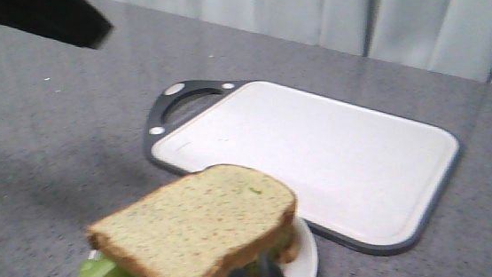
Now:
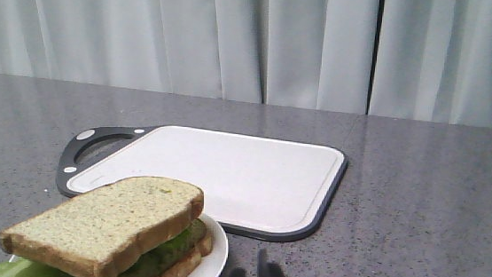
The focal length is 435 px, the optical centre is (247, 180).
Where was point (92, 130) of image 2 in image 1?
[181, 84]
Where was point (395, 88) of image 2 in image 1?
out of view
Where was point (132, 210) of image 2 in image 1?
[220, 218]
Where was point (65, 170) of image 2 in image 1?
[151, 130]
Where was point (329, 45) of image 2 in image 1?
out of view
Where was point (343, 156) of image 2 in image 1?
[457, 144]
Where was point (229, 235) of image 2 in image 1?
[316, 238]
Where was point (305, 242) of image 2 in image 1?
[401, 259]
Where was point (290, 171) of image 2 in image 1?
[391, 159]
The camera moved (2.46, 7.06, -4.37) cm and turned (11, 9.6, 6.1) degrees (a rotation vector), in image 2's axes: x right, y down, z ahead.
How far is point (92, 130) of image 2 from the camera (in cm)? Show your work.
Match in image 1: (181, 84)
Lens distortion: small
Corrected for the turn = (181, 84) rotated by (-11, -9.6, -6.1) degrees = (100, 178)
Parallax in y = 178 - 130 = 48 px
Pixels from centre = 178 - 180 = -2 px
Depth = (focal length · move down - pixels from centre · move ahead) / parallax = (435 · 7.06 - (-2) · (-4.37)) / 48 = (3071.1 - 8.74) / 48 = 3062.36 / 48 = 63.8 cm
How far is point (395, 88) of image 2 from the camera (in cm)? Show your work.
Match in image 1: out of view, so can't triangulate
Depth by eye ≈ 74.1 cm
